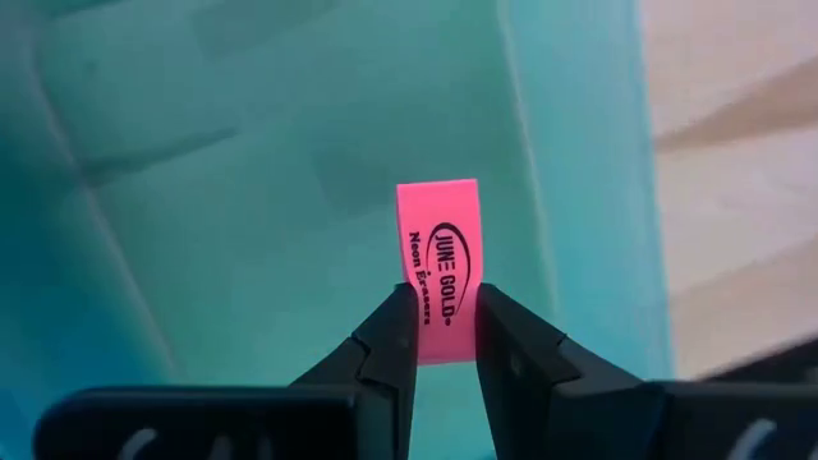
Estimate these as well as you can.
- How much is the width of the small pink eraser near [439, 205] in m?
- From the image, the width of the small pink eraser near [439, 205] is estimated at 0.019m.
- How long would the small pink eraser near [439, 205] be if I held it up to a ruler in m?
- The real-world length of the small pink eraser near [439, 205] comes to approximately 0.044m.
